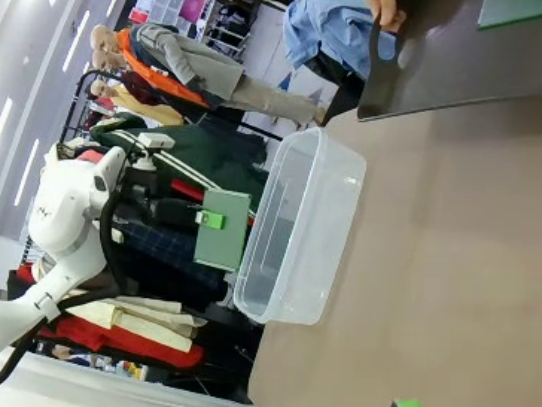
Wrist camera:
<question>What's the camera depth reading for pixel (533, 114)? A rough figure will do. Spell it out.</question>
<answer>Five hundred forty-four millimetres.</answer>
<question>Distance from camera to pixel (471, 124): does it exceed 390 millimetres? Answer yes or no.</question>
<answer>Yes.</answer>
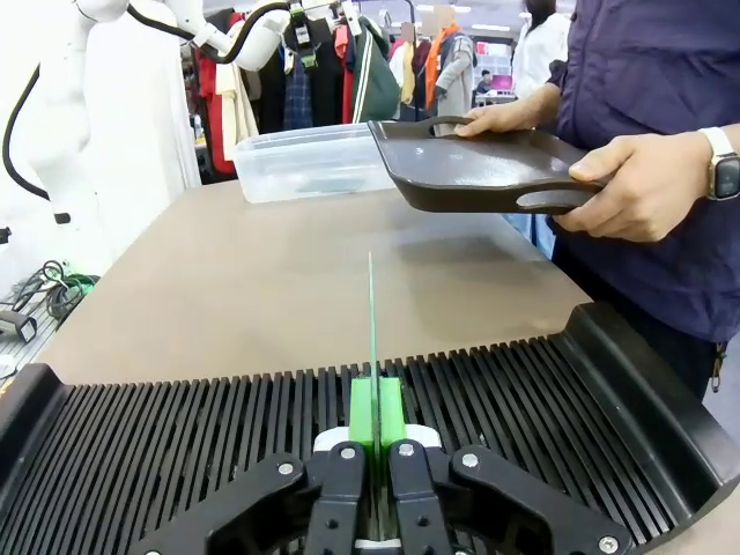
<question>What's the camera depth reading for the rack at (172, 445)? A rough figure will do. Spell it out.</question>
<answer>Two hundred twenty-seven millimetres.</answer>
<question>Distance from camera to pixel (325, 200): does it exceed 2000 millimetres? Answer yes or no.</question>
<answer>No.</answer>
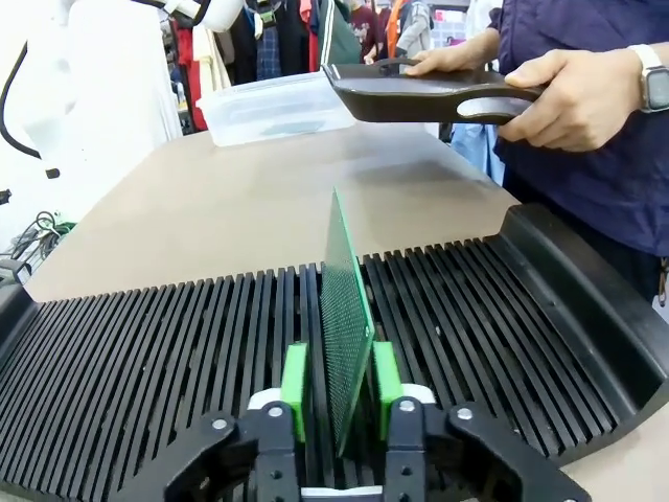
<question>What's the camera depth reading for pixel (553, 31)? A rough figure will do. Spell it out.</question>
<answer>Three hundred thirty-three millimetres.</answer>
<question>Distance from camera to the long black rack at (156, 356): does it exceed 92 millimetres? Answer yes or no.</question>
<answer>Yes.</answer>
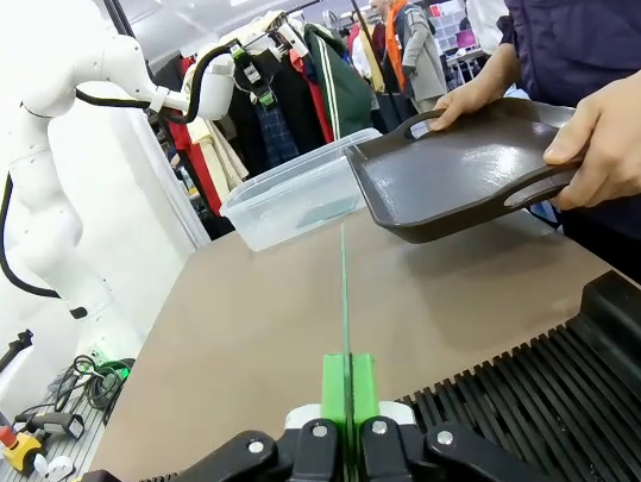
<question>What's the camera depth reading for the tray at (473, 167)? A rough figure will do. Spell it out.</question>
<answer>Four hundred eighty-five millimetres.</answer>
<question>Distance from camera to pixel (176, 352): does it exceed 230 millimetres? Answer yes or no.</question>
<answer>Yes.</answer>
